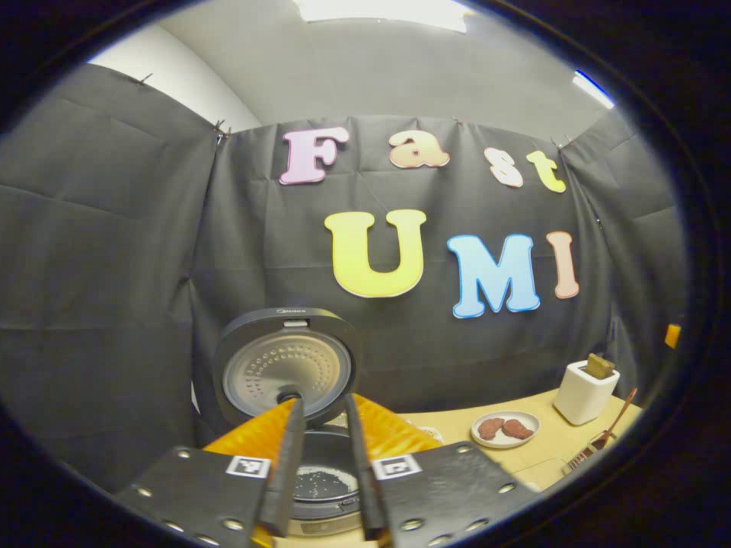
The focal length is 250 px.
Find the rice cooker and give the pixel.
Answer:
(308,457)

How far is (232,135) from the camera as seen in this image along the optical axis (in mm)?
976

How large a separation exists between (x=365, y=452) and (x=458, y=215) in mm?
933

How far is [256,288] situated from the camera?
78.8 cm

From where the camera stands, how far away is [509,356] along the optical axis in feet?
2.513

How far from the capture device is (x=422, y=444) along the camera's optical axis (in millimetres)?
67

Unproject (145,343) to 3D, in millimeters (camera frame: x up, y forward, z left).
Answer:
(-263, 516, 700)

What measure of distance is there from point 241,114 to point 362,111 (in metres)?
1.451

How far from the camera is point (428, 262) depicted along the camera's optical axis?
83.1cm

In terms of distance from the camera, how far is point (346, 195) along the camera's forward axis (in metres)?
0.882

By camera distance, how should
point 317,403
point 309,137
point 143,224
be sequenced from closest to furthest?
point 317,403
point 143,224
point 309,137

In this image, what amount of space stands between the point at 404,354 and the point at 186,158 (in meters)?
1.287

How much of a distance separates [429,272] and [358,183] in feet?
1.529

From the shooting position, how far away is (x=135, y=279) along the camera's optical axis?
1.709 feet

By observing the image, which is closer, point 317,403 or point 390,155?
point 317,403

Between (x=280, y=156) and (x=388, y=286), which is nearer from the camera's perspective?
(x=388, y=286)

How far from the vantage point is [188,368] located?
2.178 ft

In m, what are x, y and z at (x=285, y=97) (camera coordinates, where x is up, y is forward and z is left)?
(2.436, 2.072, 0.823)
